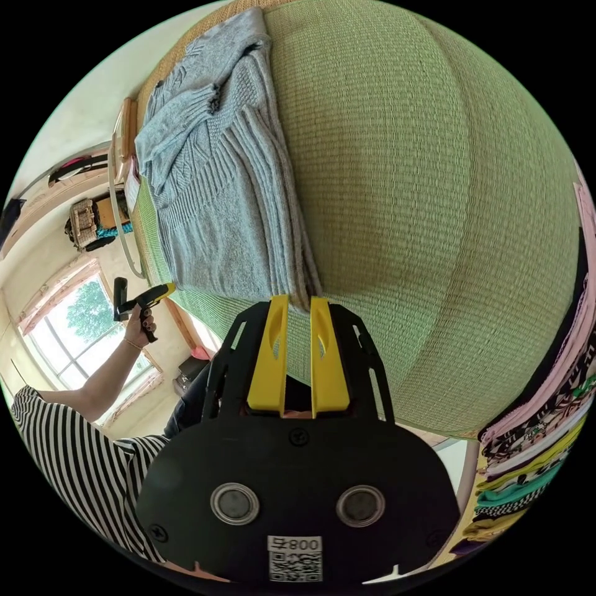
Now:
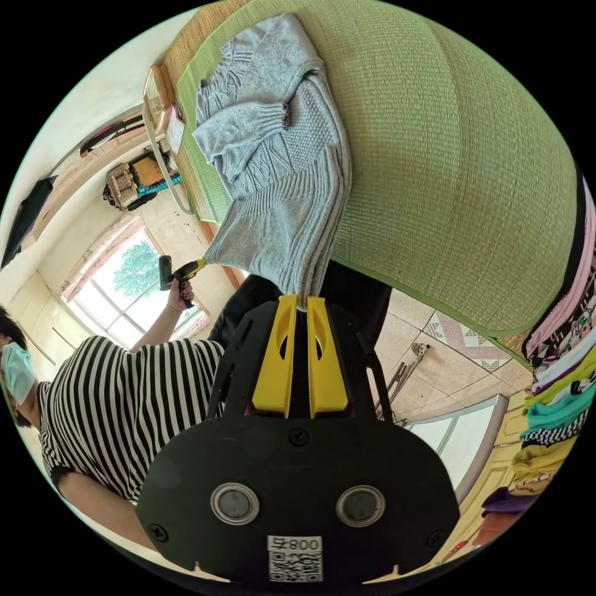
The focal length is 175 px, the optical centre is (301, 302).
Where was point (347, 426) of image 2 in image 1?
on the gripper
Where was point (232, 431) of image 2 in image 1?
on the gripper
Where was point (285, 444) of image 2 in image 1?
on the gripper
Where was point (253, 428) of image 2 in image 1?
on the gripper
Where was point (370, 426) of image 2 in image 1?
on the gripper
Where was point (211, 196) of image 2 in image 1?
[157, 263]
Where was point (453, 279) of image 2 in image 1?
[406, 393]
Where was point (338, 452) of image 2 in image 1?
on the gripper
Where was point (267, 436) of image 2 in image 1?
on the gripper
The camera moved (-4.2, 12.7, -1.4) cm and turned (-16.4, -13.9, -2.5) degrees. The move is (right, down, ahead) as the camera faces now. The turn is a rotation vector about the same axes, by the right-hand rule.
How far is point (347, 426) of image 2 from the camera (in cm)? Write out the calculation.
Match in image 1: it moves with the camera, so can't triangulate
Depth ~ 4.8 cm
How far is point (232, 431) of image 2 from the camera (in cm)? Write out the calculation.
Match in image 1: it moves with the camera, so can't triangulate
Depth ~ 4.5 cm
